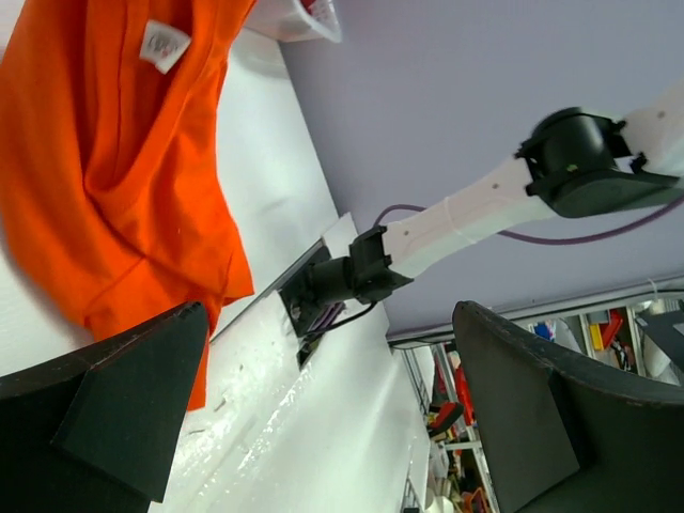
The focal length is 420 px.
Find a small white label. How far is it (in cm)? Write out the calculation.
Location: (165, 43)
Edge pixels: (143, 38), (179, 56)
Apparent span = sqrt((179 - 143)**2 + (56 - 38)**2) = 40 px
Actual span ~ 2.4 cm
Distance from the camera = focal length * actual span / apparent span = 420 * 2.4 / 40 = 25.2 cm
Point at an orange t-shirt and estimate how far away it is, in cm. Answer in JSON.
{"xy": [118, 221], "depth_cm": 27.8}
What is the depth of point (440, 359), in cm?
148.5
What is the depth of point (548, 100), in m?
0.735
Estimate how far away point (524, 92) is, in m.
0.740
